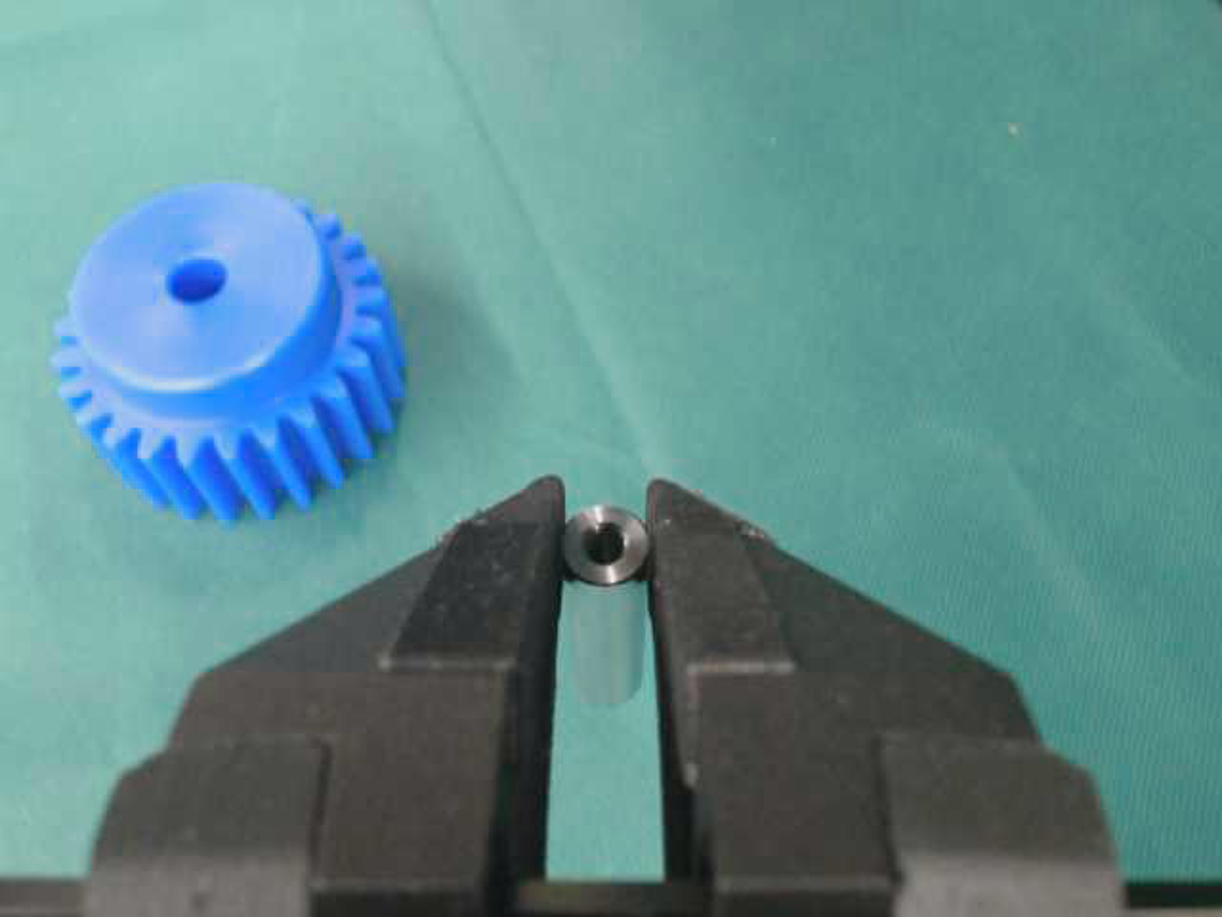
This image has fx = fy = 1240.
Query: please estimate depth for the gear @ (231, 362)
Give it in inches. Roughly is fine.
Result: 11 inches
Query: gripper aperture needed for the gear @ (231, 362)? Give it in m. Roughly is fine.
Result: 0.08 meters
